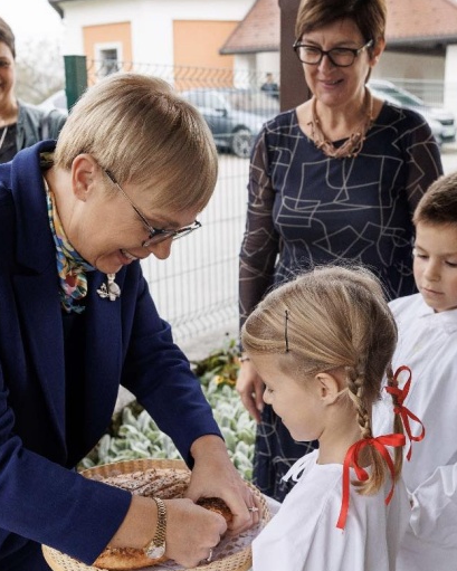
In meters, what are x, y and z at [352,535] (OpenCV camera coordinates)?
(0.22, 0.44, 1.33)

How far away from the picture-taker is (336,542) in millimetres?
1307

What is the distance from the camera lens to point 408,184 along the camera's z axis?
2425 mm

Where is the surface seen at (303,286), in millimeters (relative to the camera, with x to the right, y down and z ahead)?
(144, 2, 1456)

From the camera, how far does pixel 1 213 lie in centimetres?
135

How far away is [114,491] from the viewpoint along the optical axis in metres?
1.28

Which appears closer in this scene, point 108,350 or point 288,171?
point 108,350

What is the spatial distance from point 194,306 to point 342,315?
4659mm

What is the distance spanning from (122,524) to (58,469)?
14cm

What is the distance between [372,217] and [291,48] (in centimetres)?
113

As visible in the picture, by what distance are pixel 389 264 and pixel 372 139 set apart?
0.40 metres

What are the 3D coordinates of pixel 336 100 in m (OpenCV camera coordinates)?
(0.35, -0.59, 2.44)

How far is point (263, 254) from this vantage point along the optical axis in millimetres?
2707

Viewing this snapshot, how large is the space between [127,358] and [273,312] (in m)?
0.53

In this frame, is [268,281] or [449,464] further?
[268,281]

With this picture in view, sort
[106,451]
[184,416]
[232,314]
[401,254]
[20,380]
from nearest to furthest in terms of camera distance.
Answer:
1. [20,380]
2. [184,416]
3. [401,254]
4. [106,451]
5. [232,314]

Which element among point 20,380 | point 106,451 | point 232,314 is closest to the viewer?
point 20,380

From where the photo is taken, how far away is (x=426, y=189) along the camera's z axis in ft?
7.87

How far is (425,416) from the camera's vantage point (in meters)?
1.89

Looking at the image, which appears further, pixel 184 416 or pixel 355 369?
pixel 184 416

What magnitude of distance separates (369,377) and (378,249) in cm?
108

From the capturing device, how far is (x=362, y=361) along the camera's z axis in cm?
141

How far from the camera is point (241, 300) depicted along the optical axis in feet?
9.07
